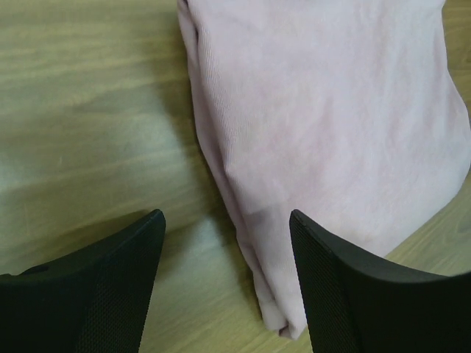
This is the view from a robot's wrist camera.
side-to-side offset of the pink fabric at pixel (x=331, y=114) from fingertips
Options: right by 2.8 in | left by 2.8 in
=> right by 2.8 in
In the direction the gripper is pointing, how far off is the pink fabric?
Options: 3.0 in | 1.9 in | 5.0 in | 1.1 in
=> 3.0 in
